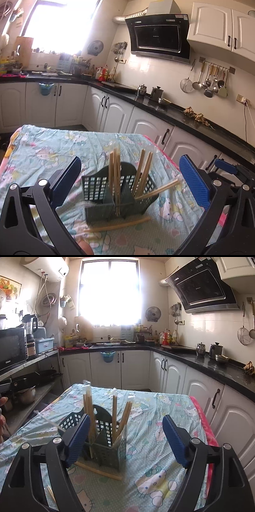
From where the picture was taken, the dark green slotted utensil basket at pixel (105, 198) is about 272mm away.
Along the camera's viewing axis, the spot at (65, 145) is 484mm out.
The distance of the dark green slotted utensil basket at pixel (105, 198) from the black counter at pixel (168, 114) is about 762mm.
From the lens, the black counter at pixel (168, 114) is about 877mm away.
